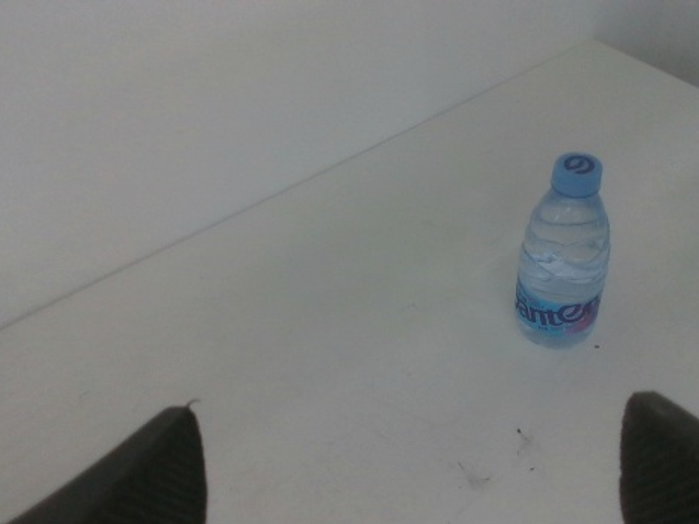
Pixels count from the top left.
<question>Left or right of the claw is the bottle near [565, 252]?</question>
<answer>right</answer>
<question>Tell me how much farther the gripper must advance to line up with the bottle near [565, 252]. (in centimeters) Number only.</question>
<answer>33.3</answer>
